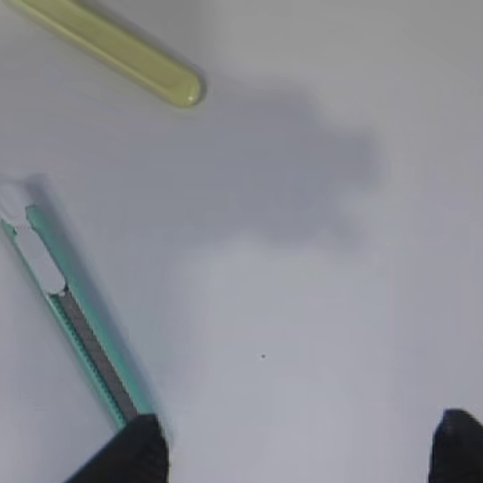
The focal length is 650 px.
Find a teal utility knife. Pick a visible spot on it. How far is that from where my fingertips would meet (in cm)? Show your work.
Where the fingertips would meet: pixel (295, 429), depth ≈ 12.1 cm
Teal utility knife: pixel (43, 252), depth ≈ 26.4 cm
Ahead = object depth − fingertip depth = 26.4 − 12.1 = 14.3 cm
Right of the fingertips ≈ -10.3 cm
Down from the fingertips ≈ -4.2 cm
Distance = √(ahead² + right² + down²) = √(14.3² + (-10.3)² + (-4.2)²) = 18.1 cm
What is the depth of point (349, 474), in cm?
29.0
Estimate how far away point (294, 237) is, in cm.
28.2
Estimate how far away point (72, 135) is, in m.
0.273
